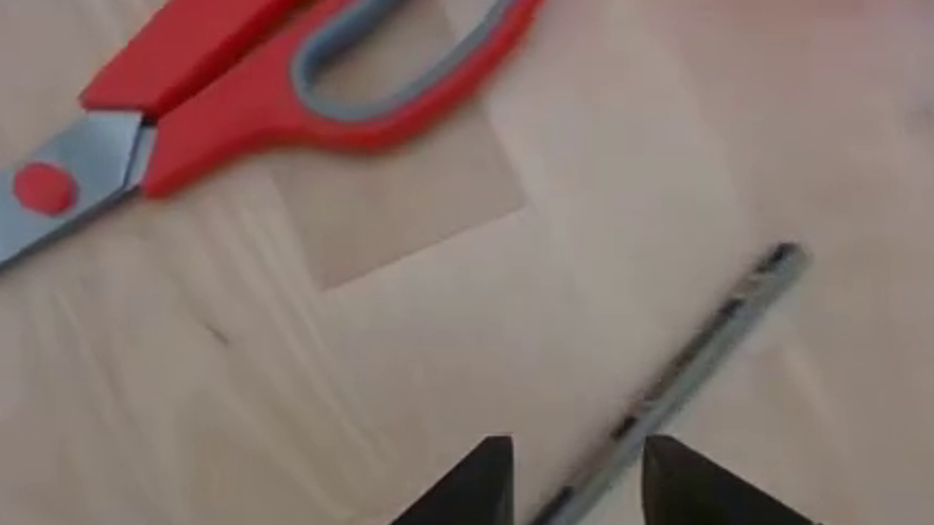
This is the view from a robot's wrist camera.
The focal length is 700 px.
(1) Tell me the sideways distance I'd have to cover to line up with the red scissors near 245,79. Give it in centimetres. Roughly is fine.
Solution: left: 6
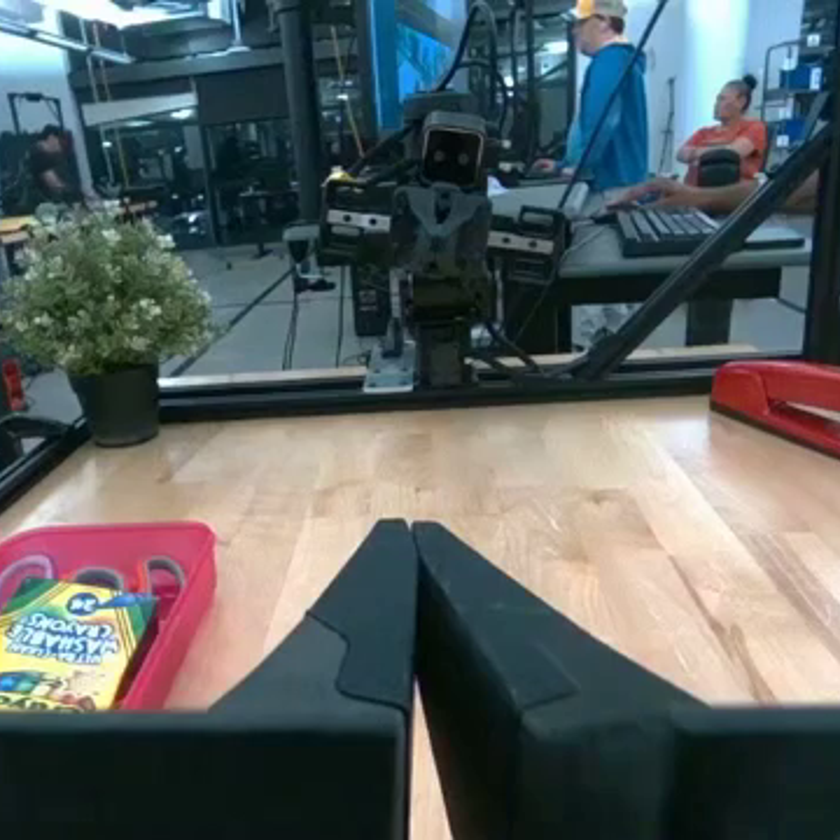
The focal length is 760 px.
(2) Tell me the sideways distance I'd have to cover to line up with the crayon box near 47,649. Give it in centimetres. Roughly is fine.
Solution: left: 15
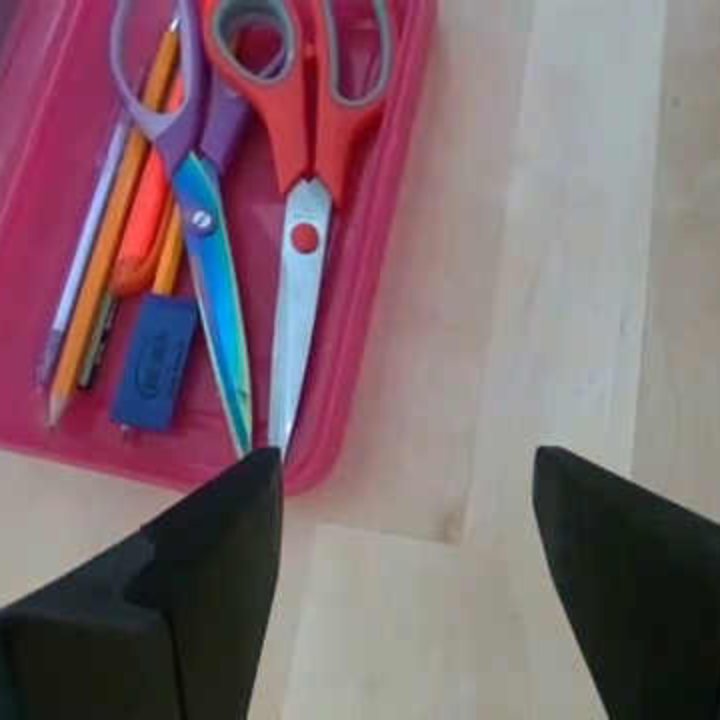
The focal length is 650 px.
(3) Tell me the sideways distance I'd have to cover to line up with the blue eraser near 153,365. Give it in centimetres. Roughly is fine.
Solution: left: 8
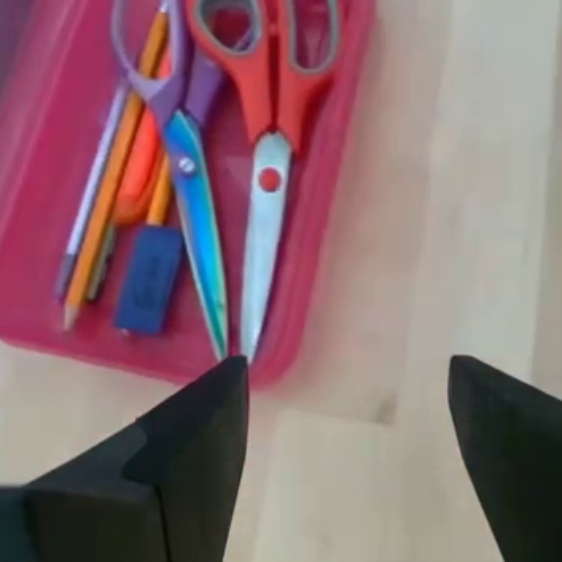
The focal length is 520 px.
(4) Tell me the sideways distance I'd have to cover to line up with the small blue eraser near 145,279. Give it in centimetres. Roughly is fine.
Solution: left: 8
